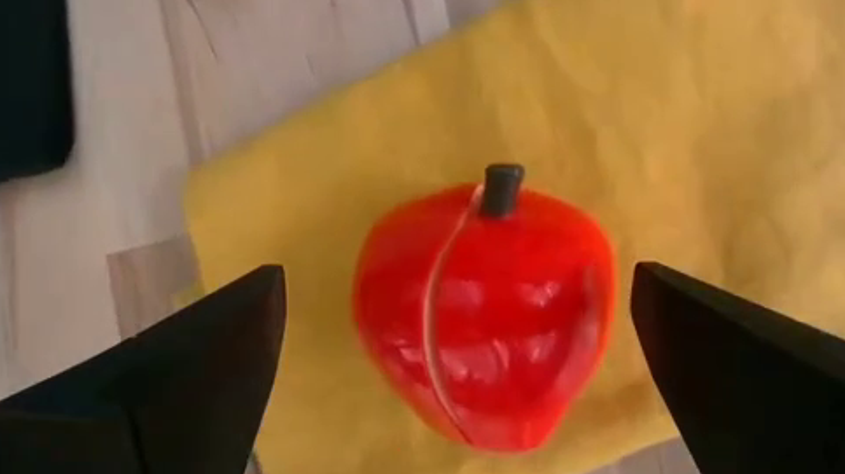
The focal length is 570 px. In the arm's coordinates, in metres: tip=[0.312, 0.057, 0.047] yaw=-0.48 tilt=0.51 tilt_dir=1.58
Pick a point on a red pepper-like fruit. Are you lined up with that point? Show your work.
Red pepper-like fruit: pixel (480, 317)
Where the gripper would land: (470, 284)
Offset right in the image ≈ 0.001 m
Offset up in the image ≈ -0.007 m
Image right, in the arm's axes = (cos(yaw), sin(yaw)) = (cos(-0.48), sin(-0.48)) = (0.887, -0.462)
Image up, in the arm's axes = (-sin(yaw), cos(yaw)) = (0.462, 0.887)
Move = offset right · image right + offset up · image up = 0.001 · (0.887, -0.462) + (-0.007) · (0.462, 0.887) = (-0.002, -0.007) m
New position = tip + move = (0.312, 0.057) + (-0.002, -0.007) = (0.310, 0.050) m
Length of the move = √((-0.002)² + (-0.007)²) = 0.007 m
Lined up (within 0.02 m)? 0.007 < 0.02, so yes
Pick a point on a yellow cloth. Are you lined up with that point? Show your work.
Yellow cloth: pixel (716, 102)
Where the gripper would land: (470, 284)
Offset right in the image ≈ 0.056 m
Offset up in the image ≈ 0.044 m
Image right, in the arm's axes = (cos(yaw), sin(yaw)) = (cos(-0.48), sin(-0.48)) = (0.887, -0.462)
Image up, in the arm's axes = (-sin(yaw), cos(yaw)) = (0.462, 0.887)
Move = offset right · image right + offset up · image up = 0.056 · (0.887, -0.462) + 0.044 · (0.462, 0.887) = (0.070, 0.013) m
New position = tip + move = (0.312, 0.057) + (0.070, 0.013) = (0.382, 0.070) m
Length of the move = √(0.070² + 0.013²) = 0.071 m
Lined up (within 0.02 m)? 0.071 ≥ 0.02, so no
